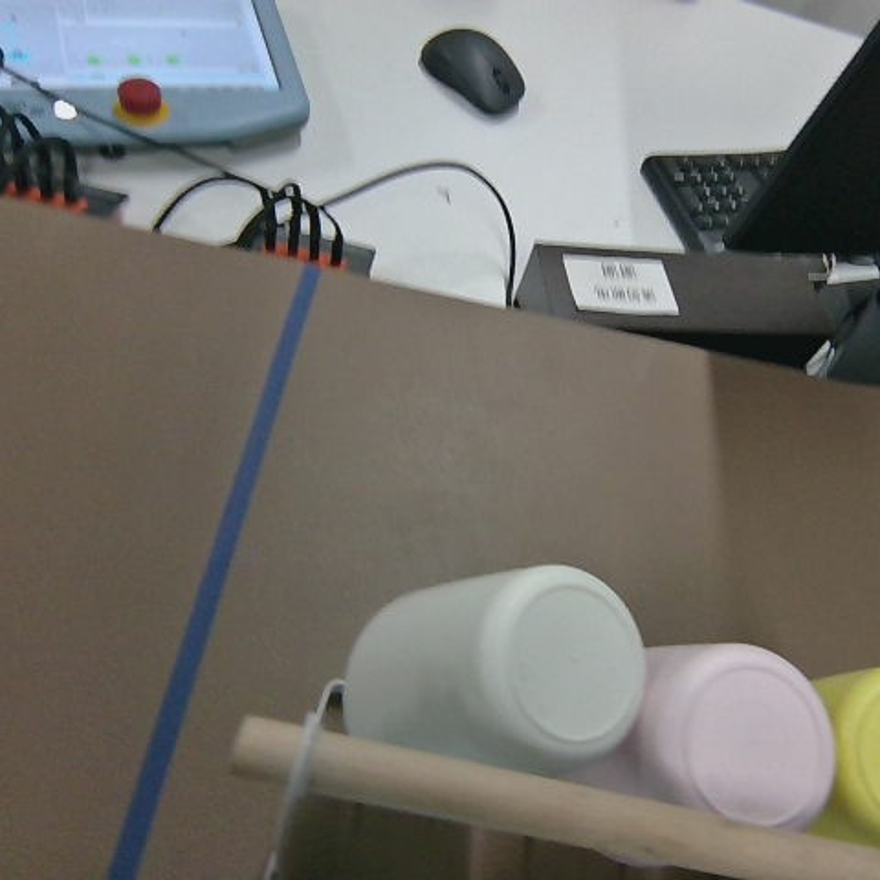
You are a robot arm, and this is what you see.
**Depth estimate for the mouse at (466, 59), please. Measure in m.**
Approximately 0.765m.

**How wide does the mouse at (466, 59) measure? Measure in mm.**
60mm

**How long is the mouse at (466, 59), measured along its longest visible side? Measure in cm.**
Around 9.4cm long.

